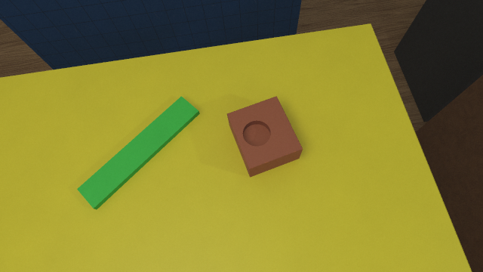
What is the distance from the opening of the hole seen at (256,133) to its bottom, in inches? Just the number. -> 0.4
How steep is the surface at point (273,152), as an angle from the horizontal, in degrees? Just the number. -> 0
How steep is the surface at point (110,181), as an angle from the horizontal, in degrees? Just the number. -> 0
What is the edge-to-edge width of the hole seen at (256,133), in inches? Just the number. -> 1.2
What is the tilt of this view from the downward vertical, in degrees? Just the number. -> 24
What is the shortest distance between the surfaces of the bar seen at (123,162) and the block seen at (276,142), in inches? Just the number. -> 1.7
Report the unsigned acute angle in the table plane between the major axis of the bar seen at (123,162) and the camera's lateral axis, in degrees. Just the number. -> 47
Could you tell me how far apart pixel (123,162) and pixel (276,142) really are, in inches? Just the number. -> 7.3
